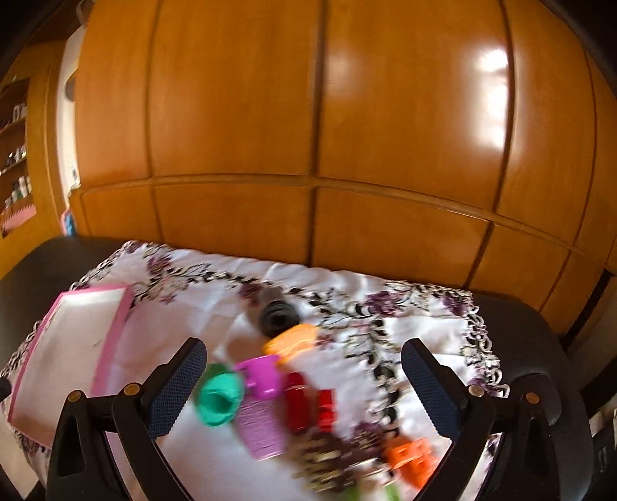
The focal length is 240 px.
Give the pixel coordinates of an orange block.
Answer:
[411,461]

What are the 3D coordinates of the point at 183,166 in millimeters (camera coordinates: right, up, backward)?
(-258, 221, -428)

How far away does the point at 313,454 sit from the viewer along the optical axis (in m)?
0.16

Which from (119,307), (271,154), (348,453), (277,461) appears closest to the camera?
(348,453)

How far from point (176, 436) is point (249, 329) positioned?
0.18 meters

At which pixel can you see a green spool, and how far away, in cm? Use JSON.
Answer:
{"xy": [220, 395], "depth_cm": 19.8}

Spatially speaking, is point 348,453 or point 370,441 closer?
point 348,453

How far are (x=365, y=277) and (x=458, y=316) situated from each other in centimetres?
19.4

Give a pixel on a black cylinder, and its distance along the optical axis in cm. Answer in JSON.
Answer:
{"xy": [276, 314], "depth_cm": 30.4}

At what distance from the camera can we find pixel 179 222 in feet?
1.66

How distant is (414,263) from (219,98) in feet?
1.71

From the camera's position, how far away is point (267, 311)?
11.94 inches

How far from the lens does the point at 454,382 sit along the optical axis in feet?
0.22

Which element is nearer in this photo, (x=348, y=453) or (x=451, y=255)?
(x=348, y=453)

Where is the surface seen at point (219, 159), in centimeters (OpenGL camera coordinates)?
(-16.7, 21.8, -41.3)

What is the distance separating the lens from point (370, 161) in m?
0.38

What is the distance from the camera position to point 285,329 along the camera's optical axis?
310 mm

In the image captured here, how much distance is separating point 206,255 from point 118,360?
291 mm

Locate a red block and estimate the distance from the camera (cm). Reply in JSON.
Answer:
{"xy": [327, 411], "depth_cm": 20.6}

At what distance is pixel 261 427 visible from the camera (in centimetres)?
18.7

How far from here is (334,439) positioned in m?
0.16
